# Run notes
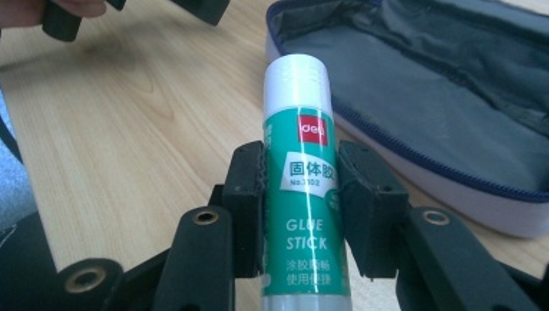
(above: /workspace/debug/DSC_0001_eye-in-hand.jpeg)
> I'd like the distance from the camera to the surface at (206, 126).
22.2 cm
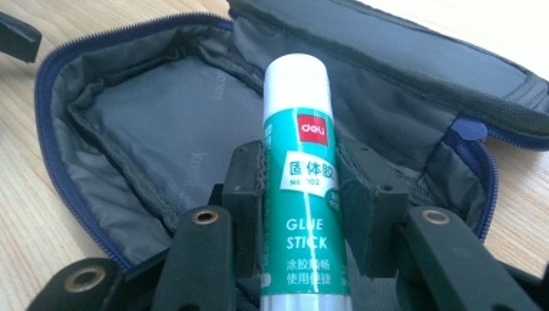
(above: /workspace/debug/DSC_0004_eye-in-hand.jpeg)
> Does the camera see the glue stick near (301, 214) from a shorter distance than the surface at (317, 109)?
yep
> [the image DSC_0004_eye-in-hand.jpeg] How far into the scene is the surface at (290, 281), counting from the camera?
7.7 cm
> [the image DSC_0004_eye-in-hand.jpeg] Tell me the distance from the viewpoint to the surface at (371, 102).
16.2 cm
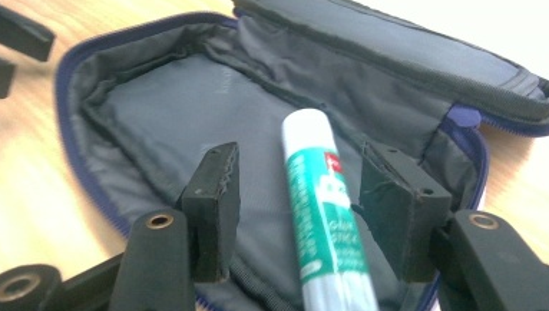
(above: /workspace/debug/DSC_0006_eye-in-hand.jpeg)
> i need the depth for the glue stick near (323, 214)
12.1 cm
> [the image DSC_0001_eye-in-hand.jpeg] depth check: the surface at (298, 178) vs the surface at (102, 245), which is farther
the surface at (102, 245)
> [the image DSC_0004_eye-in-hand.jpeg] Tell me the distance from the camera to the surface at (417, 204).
14.5 cm
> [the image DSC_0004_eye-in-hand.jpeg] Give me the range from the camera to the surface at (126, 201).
14.6 cm
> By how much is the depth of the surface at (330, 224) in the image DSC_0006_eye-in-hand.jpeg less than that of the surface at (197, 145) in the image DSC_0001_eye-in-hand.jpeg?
9.3 cm
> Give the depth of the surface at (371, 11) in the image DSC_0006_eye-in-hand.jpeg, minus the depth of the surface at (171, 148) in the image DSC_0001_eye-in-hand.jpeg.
3.5 cm
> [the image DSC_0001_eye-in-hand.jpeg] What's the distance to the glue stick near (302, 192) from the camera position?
8.6 cm
